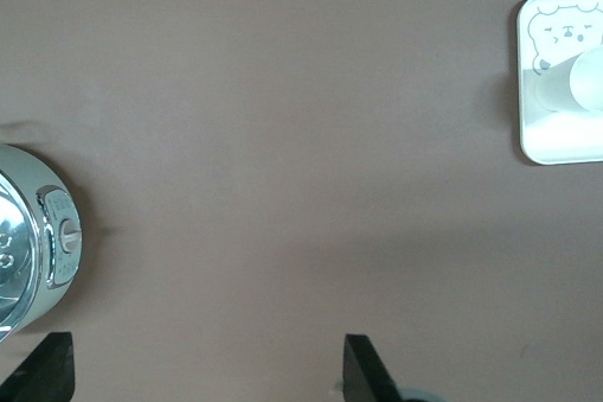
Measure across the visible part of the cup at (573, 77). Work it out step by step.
True size ≈ 6.7 cm
Endpoints: (573, 57), (573, 112)
Size in the image = 112 − 57 = 55 px
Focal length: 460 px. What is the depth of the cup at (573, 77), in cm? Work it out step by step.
Depth = focal length × true size ÷ size in the image = 460 × 6.7 ÷ 55 = 56.0 cm
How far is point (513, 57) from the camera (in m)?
0.60
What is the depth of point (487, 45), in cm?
60.3
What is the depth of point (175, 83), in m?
0.62
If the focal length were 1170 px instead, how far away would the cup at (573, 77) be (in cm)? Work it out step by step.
Depth = focal length × true size ÷ size in the image = 1170 × 6.7 ÷ 55 = 142.5 cm
